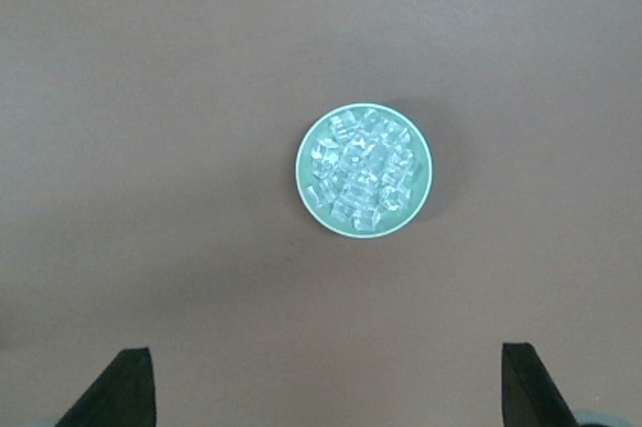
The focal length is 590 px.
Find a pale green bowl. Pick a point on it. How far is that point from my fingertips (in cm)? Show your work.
Where the fingertips would meet: at (329, 356), depth ≈ 16.4 cm
Pale green bowl: at (392, 221), depth ≈ 59.5 cm
Forward = object depth − fingertip depth = 59.5 − 16.4 = 43.1 cm
Right of the fingertips ≈ 3.6 cm
Down from the fingertips ≈ 2.1 cm
Distance = √(forward² + right² + down²) = √(43.1² + 3.6² + 2.1²) = 43.3 cm
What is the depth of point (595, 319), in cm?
64.6
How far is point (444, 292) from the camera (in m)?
0.645
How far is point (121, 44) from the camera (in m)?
0.619
